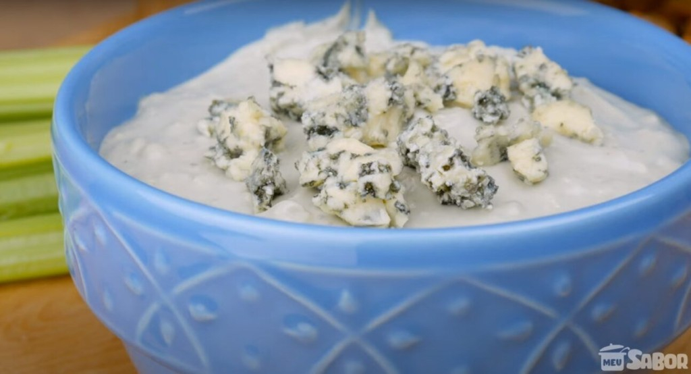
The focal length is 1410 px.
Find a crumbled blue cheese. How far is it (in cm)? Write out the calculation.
Position in the image: (355, 183)
Opposite edges: (303, 154), (408, 210)
Size in pixels = sqrt((408 - 303)**2 + (210 - 154)**2) = 119 px
Real size ~ 2.3 cm
Depth = focal length * real size / size in pixels = 1410 * 2.3 / 119 = 27.3 cm
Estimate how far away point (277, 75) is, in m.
0.323
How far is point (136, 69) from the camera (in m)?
0.347
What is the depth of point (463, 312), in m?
0.254
